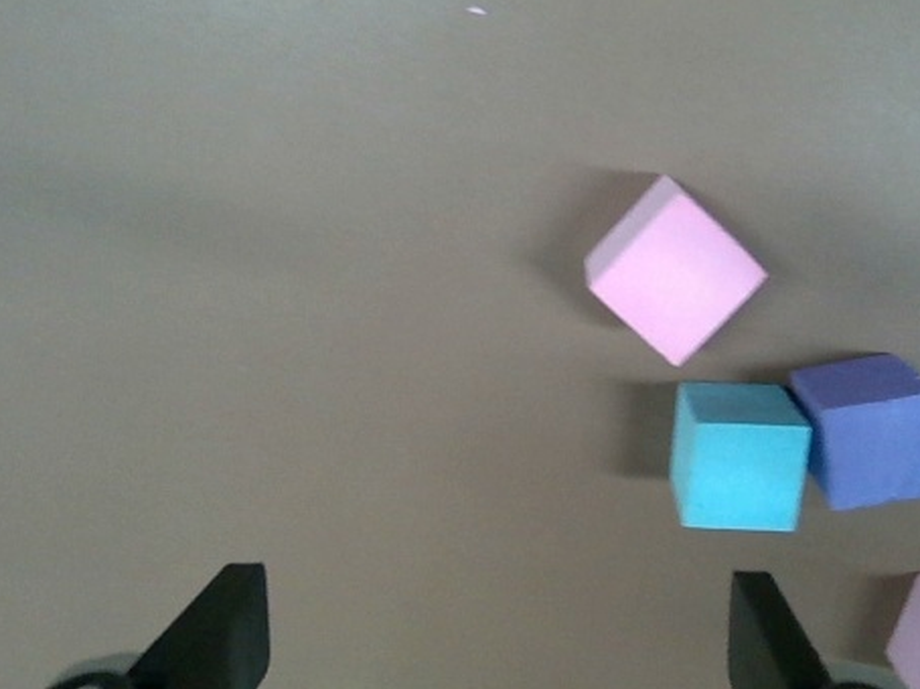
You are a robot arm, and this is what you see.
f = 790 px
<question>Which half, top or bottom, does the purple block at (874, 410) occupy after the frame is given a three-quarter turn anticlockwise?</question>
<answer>bottom</answer>
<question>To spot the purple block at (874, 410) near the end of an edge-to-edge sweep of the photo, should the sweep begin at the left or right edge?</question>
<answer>left</answer>
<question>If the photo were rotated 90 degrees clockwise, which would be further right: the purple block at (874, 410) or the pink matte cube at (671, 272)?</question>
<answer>the pink matte cube</answer>
